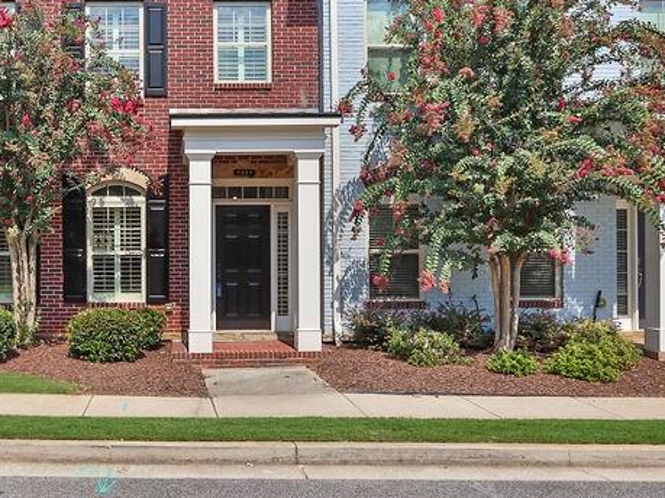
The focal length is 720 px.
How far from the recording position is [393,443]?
721 centimetres

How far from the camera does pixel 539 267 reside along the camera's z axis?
14363mm

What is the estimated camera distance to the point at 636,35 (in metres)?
11.2

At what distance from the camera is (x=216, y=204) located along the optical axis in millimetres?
13257

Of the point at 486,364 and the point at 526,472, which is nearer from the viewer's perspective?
the point at 526,472

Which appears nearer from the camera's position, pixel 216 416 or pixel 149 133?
pixel 216 416

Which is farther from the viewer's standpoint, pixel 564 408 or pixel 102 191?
pixel 102 191

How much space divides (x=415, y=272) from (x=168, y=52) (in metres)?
6.11

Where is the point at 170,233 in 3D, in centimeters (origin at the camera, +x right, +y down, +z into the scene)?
(-299, -28, 1285)

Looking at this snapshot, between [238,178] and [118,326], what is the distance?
13.0 ft

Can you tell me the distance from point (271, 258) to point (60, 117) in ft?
15.9

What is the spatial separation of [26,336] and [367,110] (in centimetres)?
709

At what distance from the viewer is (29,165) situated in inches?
402

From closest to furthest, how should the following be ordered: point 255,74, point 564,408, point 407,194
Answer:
point 564,408, point 407,194, point 255,74

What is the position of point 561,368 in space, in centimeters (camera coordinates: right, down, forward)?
(314, 170, 1131)

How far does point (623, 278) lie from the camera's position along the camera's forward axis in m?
15.2

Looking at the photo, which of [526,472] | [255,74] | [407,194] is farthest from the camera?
[255,74]

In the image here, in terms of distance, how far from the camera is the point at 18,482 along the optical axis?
5.65 metres

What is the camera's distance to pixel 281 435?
7.14m

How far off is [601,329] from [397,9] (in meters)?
6.42

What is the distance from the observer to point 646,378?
451 inches

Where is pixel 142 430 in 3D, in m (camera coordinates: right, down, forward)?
(-1.89, 1.81, 6.93)

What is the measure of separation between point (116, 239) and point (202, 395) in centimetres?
486
